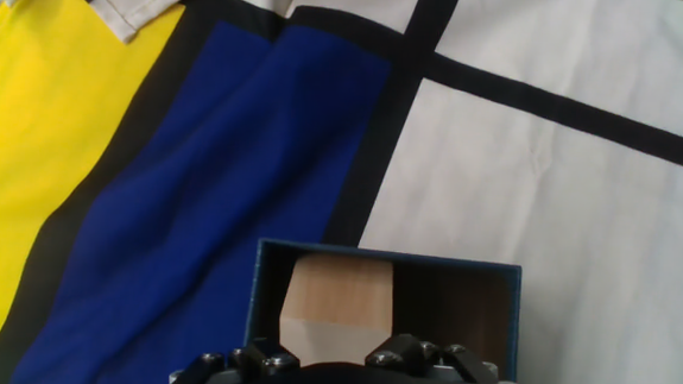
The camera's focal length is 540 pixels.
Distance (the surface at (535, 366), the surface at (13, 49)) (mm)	429
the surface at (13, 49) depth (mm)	399
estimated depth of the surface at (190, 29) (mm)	398
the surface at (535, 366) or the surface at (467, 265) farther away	surface at (535, 366)
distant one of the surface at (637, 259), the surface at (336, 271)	surface at (637, 259)
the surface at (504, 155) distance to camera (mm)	374
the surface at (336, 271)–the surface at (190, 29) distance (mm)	219
